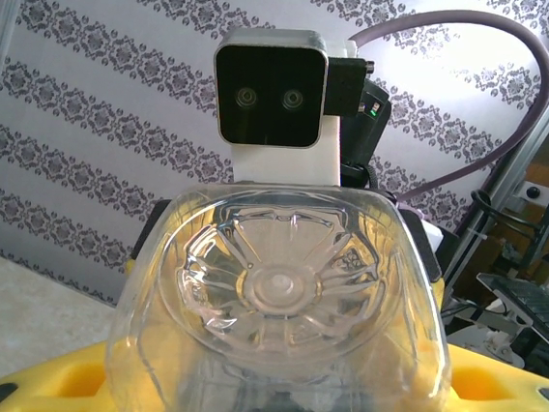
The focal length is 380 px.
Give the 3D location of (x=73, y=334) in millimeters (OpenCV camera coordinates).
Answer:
(-357, 228, 668)

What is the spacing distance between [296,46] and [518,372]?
0.388ft

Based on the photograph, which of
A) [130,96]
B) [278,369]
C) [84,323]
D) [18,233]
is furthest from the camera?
[18,233]

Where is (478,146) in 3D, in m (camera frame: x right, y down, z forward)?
(0.412, -0.120, 0.764)

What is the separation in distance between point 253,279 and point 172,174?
74.7cm

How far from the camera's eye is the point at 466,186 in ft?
2.572

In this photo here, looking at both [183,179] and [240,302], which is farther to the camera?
[183,179]

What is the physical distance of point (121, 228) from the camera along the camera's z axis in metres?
0.819

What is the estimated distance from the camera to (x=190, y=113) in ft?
2.482

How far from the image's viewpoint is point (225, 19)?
2.338 ft

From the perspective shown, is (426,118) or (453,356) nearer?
(453,356)

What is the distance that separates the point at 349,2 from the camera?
70.2 centimetres

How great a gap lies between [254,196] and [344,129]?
0.518 feet

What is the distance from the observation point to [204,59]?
731 millimetres

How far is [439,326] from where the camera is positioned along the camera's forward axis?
6.5cm

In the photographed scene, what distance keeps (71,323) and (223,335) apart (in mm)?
746

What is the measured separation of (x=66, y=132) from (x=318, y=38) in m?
0.773

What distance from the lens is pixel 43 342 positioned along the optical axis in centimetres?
62.0

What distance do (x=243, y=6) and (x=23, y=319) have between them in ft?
2.245

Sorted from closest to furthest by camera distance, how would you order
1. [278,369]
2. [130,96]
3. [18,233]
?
[278,369] < [130,96] < [18,233]

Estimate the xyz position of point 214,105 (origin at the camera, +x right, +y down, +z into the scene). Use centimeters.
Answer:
(-11.9, -19.8, 75.3)

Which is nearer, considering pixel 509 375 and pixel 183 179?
pixel 509 375

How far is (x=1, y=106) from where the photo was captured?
763mm
